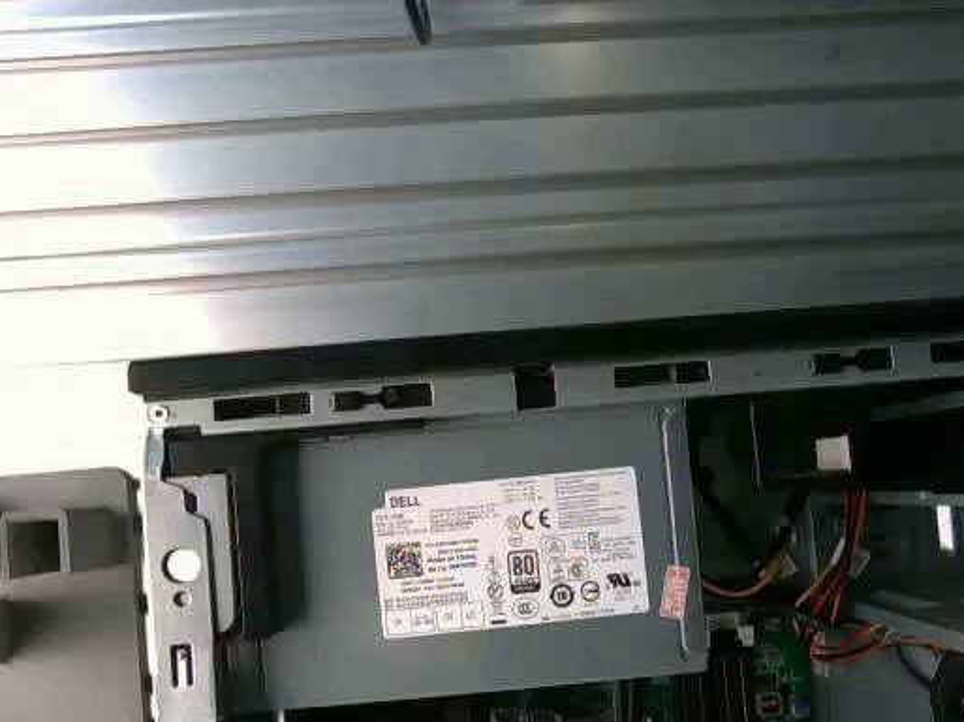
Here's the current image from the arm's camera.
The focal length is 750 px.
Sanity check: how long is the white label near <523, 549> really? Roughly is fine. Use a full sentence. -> The estimated length of the white label near <523, 549> is 3 inches.
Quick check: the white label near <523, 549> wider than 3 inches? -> nope
